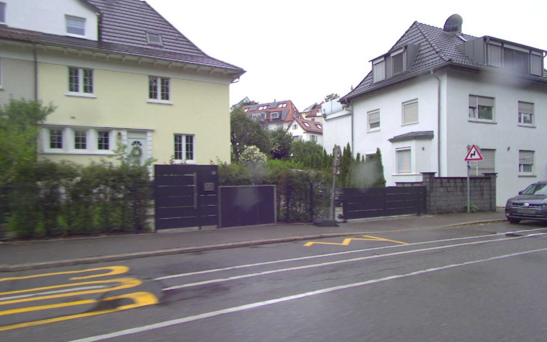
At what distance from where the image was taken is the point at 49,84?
15.5 meters

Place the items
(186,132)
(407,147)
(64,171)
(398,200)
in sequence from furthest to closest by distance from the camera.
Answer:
(407,147) > (186,132) > (398,200) > (64,171)

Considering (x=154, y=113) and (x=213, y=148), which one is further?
(x=213, y=148)

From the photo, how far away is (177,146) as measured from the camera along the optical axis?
2198 cm

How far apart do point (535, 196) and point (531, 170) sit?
11.6 m

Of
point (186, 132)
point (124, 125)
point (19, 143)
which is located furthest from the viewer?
point (186, 132)

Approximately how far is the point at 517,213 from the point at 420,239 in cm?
685

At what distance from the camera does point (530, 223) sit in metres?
13.2

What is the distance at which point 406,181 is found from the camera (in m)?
16.7

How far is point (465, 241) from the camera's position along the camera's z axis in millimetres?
8976

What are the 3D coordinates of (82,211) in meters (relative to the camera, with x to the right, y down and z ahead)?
(-4.78, 0.97, 8.48)

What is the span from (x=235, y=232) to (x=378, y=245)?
3.69 meters

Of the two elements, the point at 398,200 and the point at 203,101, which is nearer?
the point at 398,200

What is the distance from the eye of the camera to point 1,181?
9.24m

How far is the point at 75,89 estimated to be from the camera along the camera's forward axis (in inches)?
634

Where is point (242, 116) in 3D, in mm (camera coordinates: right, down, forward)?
(-2612, -4327, 28961)

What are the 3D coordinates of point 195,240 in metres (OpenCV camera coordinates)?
(-1.85, 1.58, 8.10)

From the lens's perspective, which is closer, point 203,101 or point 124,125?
point 124,125

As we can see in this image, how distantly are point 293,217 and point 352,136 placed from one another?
1493 centimetres

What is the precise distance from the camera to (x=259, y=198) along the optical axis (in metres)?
11.2

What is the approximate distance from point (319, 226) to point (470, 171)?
13.6 meters

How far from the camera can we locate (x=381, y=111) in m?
23.4

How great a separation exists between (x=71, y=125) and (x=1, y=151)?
6090mm
